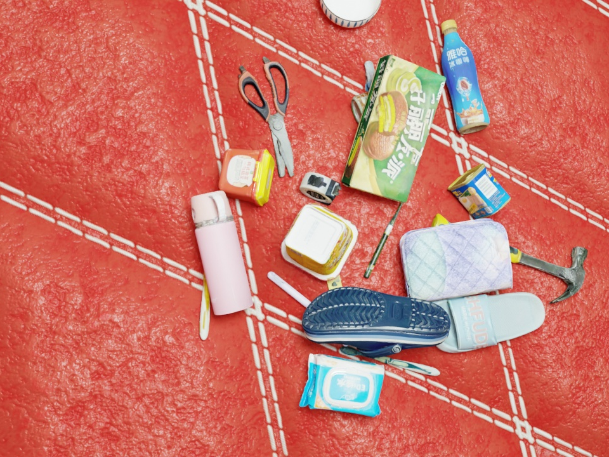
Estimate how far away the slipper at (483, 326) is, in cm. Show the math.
Edges: (437, 347), (543, 304)
Physical size parallel to the image plane ≈ 21.0 cm
Size in pixels = √((543 − 437)² + (347 − 304)²) = 114 px
Focal length ≈ 580 px
Depth = focal length × physical size ÷ size in pixels = 580 × 21.0 ÷ 114 = 106.8 cm
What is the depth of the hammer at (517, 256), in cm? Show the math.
Edges: (431, 225), (585, 260)
Physical size parallel to the image plane ≈ 30.4 cm
Size in pixels = √((585 − 431)² + (260 − 225)²) = 158 px
Depth = focal length × physical size ÷ size in pixels = 580 × 30.4 ÷ 158 = 111.6 cm
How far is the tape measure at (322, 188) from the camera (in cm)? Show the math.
Edges: (302, 179), (338, 194)
Physical size parallel to the image plane ≈ 7.0 cm
Size in pixels = √((338 − 302)² + (194 − 179)²) = 39 px
Depth = focal length × physical size ÷ size in pixels = 580 × 7.0 ÷ 39 = 104.1 cm
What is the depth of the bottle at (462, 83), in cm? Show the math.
Edges: (447, 20), (475, 132)
Physical size parallel to the image plane ≈ 22.4 cm
Size in pixels = √((475 − 447)² + (132 − 20)²) = 115 px
Depth = focal length × physical size ÷ size in pixels = 580 × 22.4 ÷ 115 = 113.0 cm
